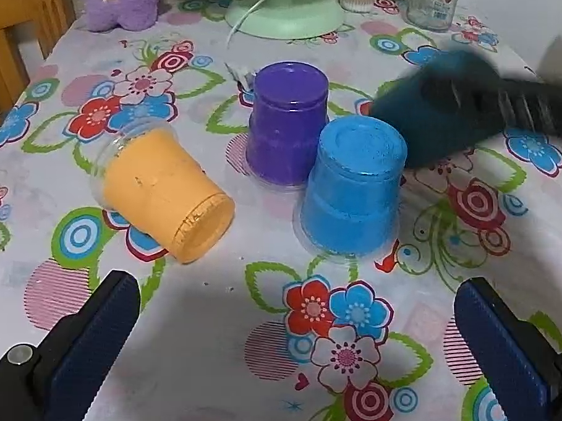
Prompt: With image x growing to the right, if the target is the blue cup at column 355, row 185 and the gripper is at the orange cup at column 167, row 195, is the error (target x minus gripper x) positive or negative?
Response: positive

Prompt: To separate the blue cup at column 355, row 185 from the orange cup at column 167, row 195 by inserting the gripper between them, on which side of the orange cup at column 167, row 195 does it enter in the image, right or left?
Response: right

